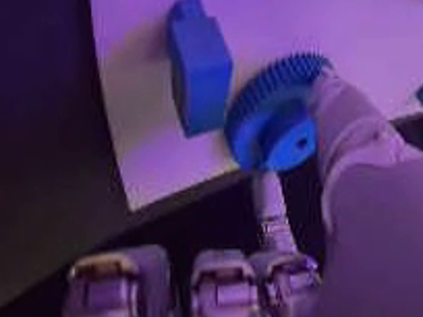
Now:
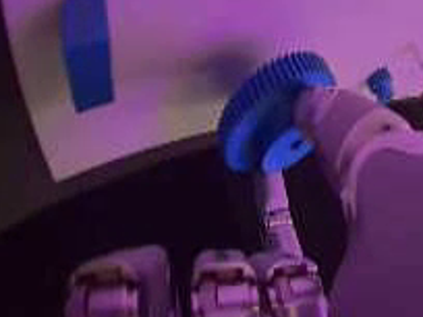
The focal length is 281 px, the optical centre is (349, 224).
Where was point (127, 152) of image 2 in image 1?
[203, 175]
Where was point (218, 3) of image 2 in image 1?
[306, 27]
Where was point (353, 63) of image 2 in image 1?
[406, 76]
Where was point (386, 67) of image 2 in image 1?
out of view
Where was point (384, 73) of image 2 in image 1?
out of view
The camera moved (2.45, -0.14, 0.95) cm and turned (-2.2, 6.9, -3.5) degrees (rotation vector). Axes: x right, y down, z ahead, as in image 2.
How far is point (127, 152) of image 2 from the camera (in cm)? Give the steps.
Match in image 1: (203, 175)
Lens distortion: too large to triangulate
Depth by eye ≈ 12.4 cm
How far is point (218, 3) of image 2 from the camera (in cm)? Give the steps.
Match in image 1: (306, 27)
Lens distortion: too large to triangulate
Depth by eye ≈ 8.7 cm
